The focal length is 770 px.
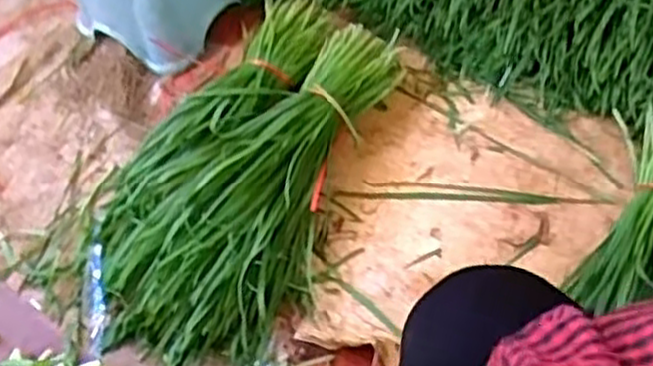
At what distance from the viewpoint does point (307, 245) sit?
3.042ft

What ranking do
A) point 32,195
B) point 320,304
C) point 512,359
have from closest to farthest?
point 512,359
point 320,304
point 32,195

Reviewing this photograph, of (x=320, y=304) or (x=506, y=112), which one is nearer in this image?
(x=320, y=304)

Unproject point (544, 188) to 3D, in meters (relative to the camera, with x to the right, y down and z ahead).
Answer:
(0.270, 0.007, 0.956)

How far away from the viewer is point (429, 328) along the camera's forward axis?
483 mm

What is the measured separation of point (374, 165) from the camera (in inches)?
39.33

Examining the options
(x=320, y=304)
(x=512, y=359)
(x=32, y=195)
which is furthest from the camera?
(x=32, y=195)

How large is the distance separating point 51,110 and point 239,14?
11.62 inches

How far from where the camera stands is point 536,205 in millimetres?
945

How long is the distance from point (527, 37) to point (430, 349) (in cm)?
62.6

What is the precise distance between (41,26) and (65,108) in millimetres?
170

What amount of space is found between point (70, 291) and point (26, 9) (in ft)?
1.61

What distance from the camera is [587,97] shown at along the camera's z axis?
992mm

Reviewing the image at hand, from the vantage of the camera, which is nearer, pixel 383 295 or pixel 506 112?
pixel 383 295

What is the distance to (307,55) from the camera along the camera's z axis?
1.02 meters

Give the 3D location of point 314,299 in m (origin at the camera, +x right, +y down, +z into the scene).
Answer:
(-0.014, 0.136, 0.898)

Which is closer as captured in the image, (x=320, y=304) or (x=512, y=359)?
(x=512, y=359)

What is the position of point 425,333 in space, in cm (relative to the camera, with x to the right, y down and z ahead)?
(6.2, 9.4, 48.4)

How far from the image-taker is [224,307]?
0.86 meters

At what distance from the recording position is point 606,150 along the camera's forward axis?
3.168 feet

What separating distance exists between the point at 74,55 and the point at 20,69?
82mm

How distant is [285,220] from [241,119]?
15.4 cm

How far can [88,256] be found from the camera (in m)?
0.92
